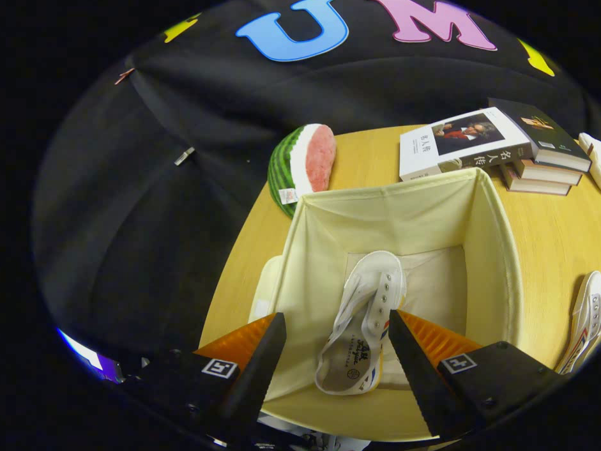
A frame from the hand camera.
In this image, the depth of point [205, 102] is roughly 596 mm.
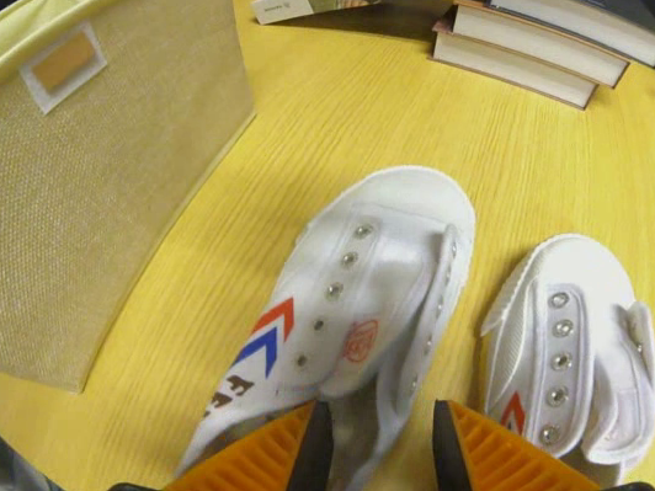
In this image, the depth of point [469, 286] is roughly 226 mm.
